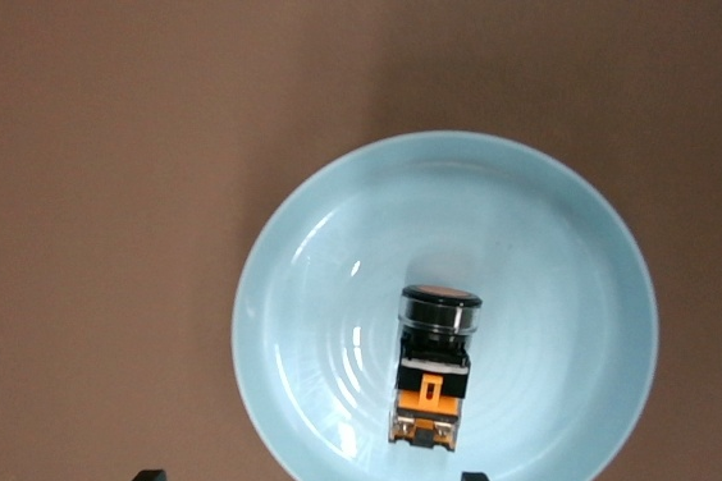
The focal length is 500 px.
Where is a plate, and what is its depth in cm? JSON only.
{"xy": [310, 321], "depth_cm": 23.9}
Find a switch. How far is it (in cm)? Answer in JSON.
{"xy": [434, 371], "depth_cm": 20.4}
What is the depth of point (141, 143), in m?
0.24
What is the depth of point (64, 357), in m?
0.27
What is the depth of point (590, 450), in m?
0.22
